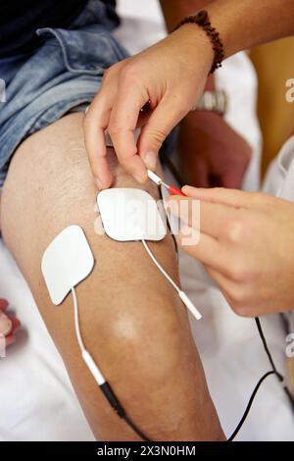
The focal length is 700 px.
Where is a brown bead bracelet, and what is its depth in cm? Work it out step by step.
Pixel: (210, 33)
Edges: (195, 15), (220, 66)
Apparent size = √((220 - 195)² + (66 - 15)²) = 57 px
True size ≈ 4.8 cm
Depth = focal length · true size / apparent size = 700 · 4.8 / 57 = 58.9 cm
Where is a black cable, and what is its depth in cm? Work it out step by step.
Pixel: (249, 405)
Edges: (230, 440), (268, 372)
Apparent size = √((268 - 230)² + (440 - 372)²) = 78 px
True size ≈ 5.9 cm
Depth = focal length · true size / apparent size = 700 · 5.9 / 78 = 52.9 cm
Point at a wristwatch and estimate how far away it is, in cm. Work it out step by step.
Pixel: (212, 102)
Edges: (191, 109), (226, 100)
Apparent size = √((226 - 191)² + (109 - 100)²) = 36 px
True size ≈ 4.0 cm
Depth = focal length · true size / apparent size = 700 · 4.0 / 36 = 77.8 cm
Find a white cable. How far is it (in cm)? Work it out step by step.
Pixel: (82, 346)
Edges: (72, 287), (98, 384)
Apparent size = √((98 - 72)² + (384 - 287)²) = 100 px
True size ≈ 6.8 cm
Depth = focal length · true size / apparent size = 700 · 6.8 / 100 = 47.6 cm
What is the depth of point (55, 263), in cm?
51.6
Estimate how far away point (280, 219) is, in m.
0.472
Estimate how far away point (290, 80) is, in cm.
75.0
